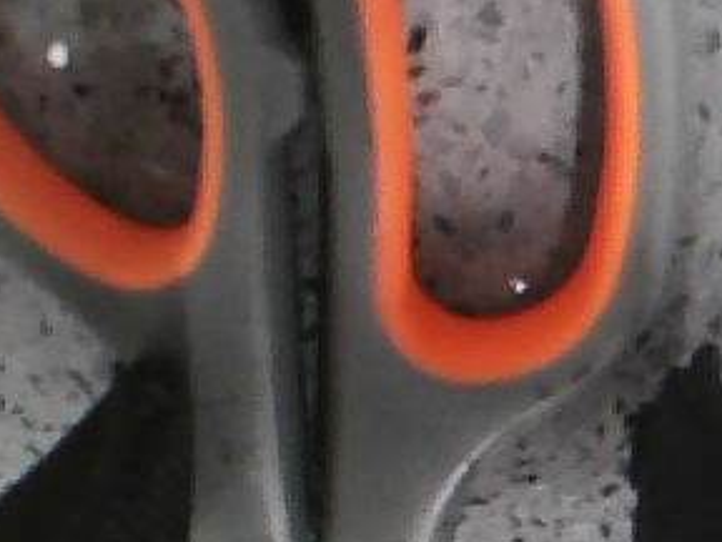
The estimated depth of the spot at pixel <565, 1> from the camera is 117 mm.
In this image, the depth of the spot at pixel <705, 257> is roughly 127 mm.
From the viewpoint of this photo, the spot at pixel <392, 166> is 117 mm away.
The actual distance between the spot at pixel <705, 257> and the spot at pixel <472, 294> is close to 24 mm.
